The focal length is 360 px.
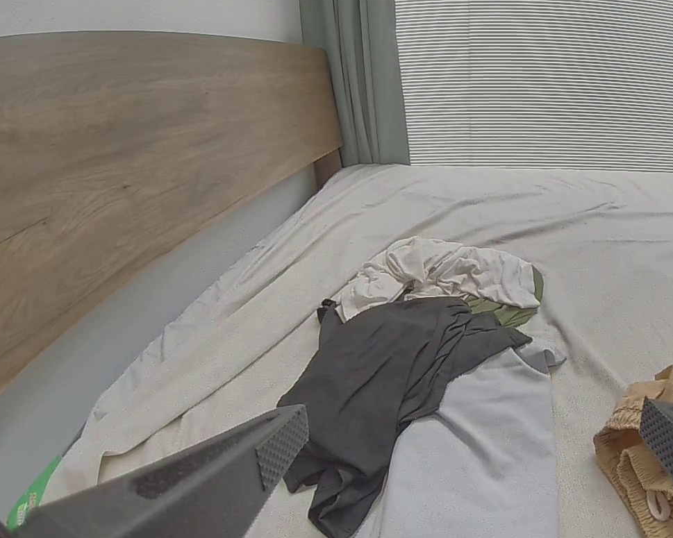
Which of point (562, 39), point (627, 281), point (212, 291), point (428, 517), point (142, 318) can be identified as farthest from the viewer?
point (562, 39)

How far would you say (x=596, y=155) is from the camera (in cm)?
116.9

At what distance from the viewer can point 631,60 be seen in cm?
94.7

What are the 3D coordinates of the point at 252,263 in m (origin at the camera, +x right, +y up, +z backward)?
(-0.181, 0.011, -0.802)

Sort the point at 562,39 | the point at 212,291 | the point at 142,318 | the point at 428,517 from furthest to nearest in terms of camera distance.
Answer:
the point at 562,39, the point at 212,291, the point at 142,318, the point at 428,517

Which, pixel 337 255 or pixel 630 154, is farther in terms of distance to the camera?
pixel 630 154

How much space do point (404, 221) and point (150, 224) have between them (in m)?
0.553

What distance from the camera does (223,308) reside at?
0.659 meters

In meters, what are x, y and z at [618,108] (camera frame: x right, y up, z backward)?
(1.104, 0.658, -1.055)

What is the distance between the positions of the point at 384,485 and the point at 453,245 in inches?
17.16

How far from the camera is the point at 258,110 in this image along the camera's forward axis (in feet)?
3.016

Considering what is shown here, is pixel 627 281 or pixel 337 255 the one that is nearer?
pixel 627 281

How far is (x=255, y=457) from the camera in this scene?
3.21 inches

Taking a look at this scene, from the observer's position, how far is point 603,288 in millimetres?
500

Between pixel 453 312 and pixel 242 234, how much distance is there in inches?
23.95

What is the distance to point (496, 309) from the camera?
51.1 cm

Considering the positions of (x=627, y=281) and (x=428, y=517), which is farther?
(x=627, y=281)

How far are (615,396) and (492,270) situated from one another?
288mm

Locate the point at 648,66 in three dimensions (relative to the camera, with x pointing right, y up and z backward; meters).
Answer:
(1.196, 0.828, -0.926)

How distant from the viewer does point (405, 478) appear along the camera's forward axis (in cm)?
30.9

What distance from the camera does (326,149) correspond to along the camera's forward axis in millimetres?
1292

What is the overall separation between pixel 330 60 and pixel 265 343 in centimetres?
114.2

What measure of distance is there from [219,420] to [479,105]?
1366 mm
